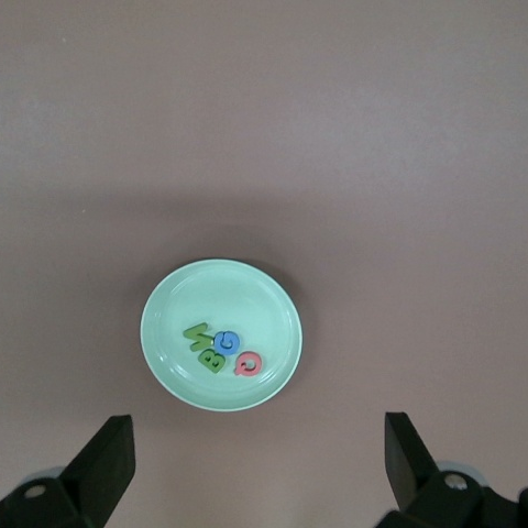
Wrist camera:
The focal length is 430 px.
The lateral shift required before the jaws line up with the plate at 220,325 is 7.0cm left.
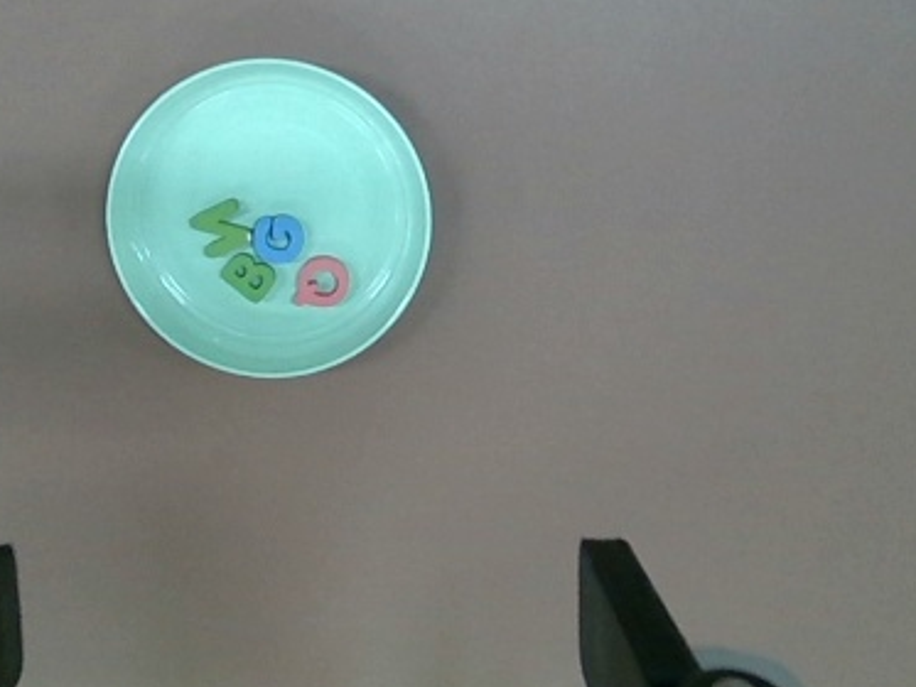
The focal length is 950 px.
The lateral shift required before the jaws line up with the plate at 266,207 is 4.5cm left.
